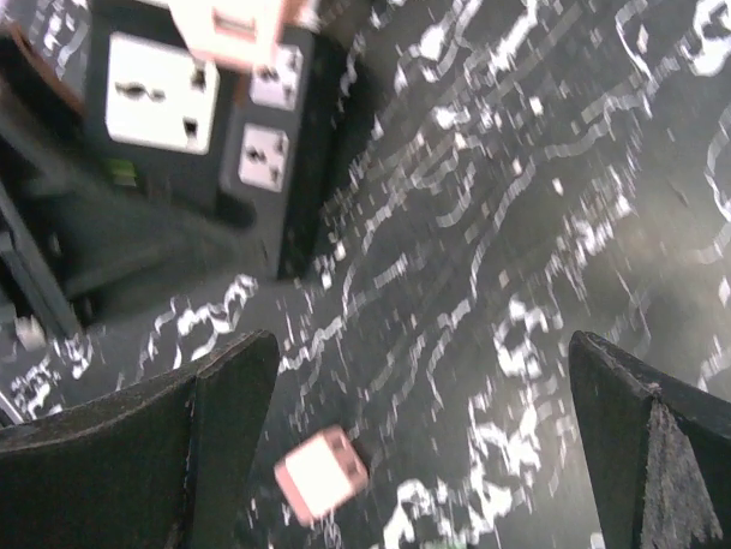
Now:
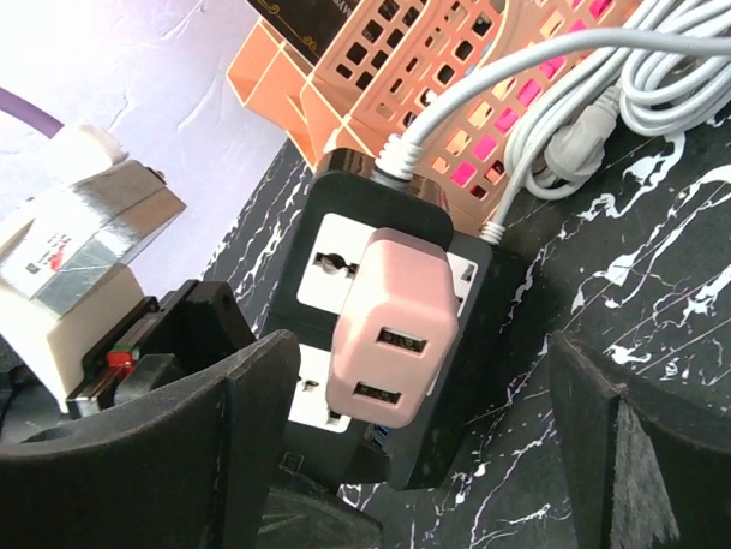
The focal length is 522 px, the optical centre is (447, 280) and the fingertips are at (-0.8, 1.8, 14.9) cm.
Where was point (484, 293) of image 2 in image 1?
[311, 93]
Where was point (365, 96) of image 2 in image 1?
out of view
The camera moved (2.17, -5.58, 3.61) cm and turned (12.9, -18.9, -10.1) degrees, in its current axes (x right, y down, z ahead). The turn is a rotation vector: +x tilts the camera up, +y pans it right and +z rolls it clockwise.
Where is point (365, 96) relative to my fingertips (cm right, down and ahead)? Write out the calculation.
In image 1: out of view, so can't triangulate
Depth ≈ 34.5 cm
Right of the camera = (x - centre x) × depth / focal length = (365 - 447) × 34.5 / 522 = -5.4 cm
Down from the camera = (y - centre y) × depth / focal length = (96 - 280) × 34.5 / 522 = -12.2 cm
Offset = (right, down, depth) - fingertips = (-5.4, -12.2, 34.5) - (-0.8, 1.8, 14.9) = (-4.6, -14.0, 19.6) cm
Between the fingers? no
